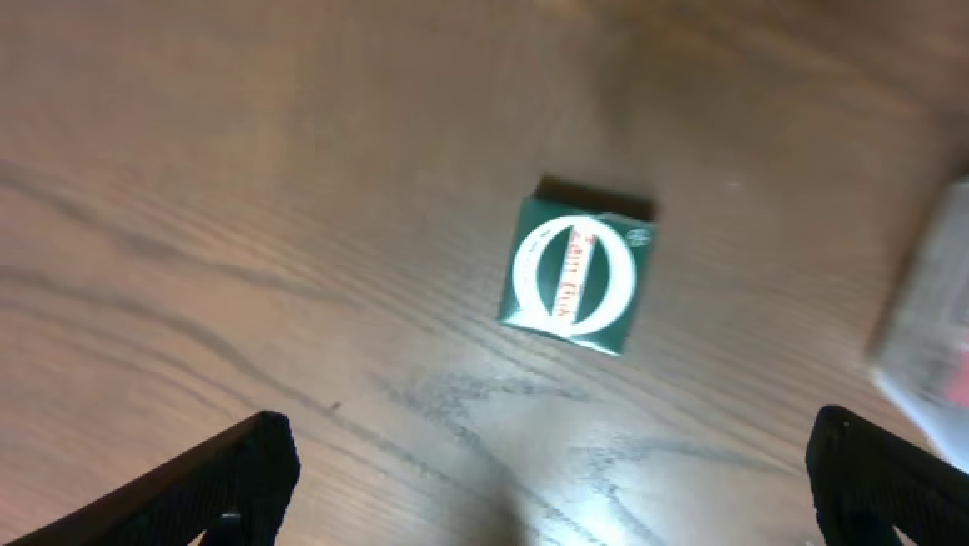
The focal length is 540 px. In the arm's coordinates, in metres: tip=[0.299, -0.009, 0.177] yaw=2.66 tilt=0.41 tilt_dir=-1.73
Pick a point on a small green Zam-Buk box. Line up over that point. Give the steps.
Small green Zam-Buk box: pixel (579, 247)
Going straight down, the gripper lands at: (582, 293)
Error right in the picture ≈ -0.001 m
Error up in the picture ≈ 0.022 m
Picture right, in the arm's axes = (cos(yaw), sin(yaw)) = (cos(2.66), sin(2.66)) = (-0.886, 0.463)
Picture up, in the arm's axes = (-sin(yaw), cos(yaw)) = (-0.463, -0.886)
Move = error right × picture right + error up × picture up = -0.001 × (-0.886, 0.463) + 0.022 × (-0.463, -0.886) = (-0.009, -0.020) m
Goal = tip + move = (0.299, -0.009) + (-0.009, -0.020) = (0.290, -0.029) m
Distance to move = √((-0.009)² + (-0.020)²) = 0.022 m
Already lined up (within 0.02 m)? 0.022 ≥ 0.02, so no
